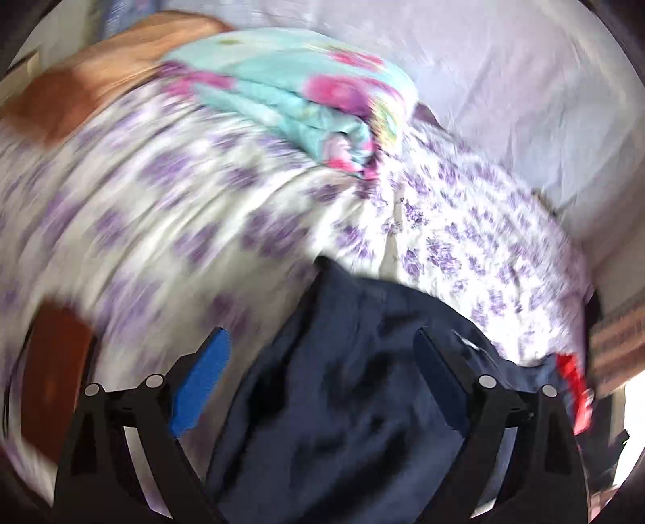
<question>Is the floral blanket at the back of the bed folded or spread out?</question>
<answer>It is folded into a neat bundle.</answer>
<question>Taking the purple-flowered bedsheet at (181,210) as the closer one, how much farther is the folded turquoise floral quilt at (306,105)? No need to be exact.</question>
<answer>67 millimetres</answer>
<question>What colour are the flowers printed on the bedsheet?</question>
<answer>Purple</answer>
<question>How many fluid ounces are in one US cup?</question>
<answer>There are 8 US fluid ounces in one US cup.</answer>
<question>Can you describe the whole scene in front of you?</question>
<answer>I'm looking at a bed covered with a white sheet that has a purple floral pattern. A folded turquoise blanket with pink flowers lies toward the back, and a dark piece of cloth is spread out near my gripper. There is also a brown object on the left and something bright red on the right.</answer>
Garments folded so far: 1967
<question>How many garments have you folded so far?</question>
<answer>1967 garments</answer>
